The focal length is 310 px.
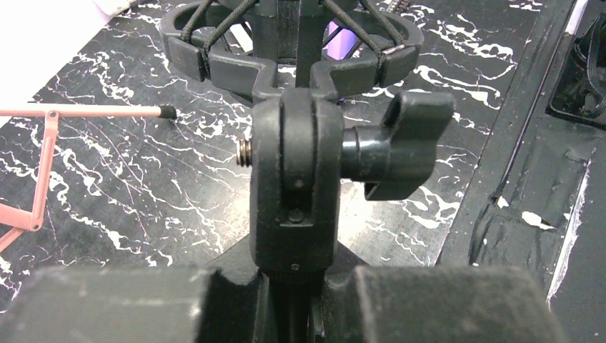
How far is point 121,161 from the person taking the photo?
442 mm

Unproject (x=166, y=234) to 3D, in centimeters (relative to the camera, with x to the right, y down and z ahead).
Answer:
(-15.9, 7.3, 37.6)

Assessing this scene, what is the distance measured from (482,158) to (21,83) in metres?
0.738

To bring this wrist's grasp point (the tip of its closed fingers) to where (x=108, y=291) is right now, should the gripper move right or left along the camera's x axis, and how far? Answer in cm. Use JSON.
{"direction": "left", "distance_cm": 1.7}

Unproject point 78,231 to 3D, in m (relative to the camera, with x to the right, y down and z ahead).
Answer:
(-0.288, 0.076, 0.403)

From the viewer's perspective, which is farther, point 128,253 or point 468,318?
point 128,253

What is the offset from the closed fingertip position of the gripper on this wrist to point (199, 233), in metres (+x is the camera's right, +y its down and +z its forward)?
(-0.115, 0.053, 0.219)

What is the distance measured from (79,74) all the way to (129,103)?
6.10 inches

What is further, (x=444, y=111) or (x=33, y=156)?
(x=33, y=156)

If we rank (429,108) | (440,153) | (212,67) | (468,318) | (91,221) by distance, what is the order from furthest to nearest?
(91,221) > (440,153) > (212,67) > (429,108) > (468,318)

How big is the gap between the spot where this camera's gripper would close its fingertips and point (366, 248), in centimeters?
19.8

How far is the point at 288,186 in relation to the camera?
2.36 inches

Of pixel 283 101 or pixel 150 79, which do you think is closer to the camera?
pixel 283 101

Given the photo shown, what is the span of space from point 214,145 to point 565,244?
404 mm

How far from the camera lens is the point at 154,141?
0.446 meters

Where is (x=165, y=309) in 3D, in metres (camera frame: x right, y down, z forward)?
(-0.013, 0.014, 0.031)

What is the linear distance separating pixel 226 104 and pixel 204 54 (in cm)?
36.9

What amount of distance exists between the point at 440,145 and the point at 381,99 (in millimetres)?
96

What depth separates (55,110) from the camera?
329 mm

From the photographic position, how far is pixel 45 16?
1.750 feet

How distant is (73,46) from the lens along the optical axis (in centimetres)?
58.5

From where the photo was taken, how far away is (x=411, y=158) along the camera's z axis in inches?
2.58

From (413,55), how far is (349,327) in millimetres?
88

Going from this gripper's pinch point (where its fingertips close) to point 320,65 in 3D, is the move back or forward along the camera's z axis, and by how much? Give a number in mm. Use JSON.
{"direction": "back", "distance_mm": 69}

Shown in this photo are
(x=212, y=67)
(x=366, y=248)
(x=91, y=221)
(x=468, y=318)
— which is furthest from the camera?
(x=91, y=221)

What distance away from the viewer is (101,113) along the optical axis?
0.371m

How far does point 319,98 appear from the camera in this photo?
0.207 ft
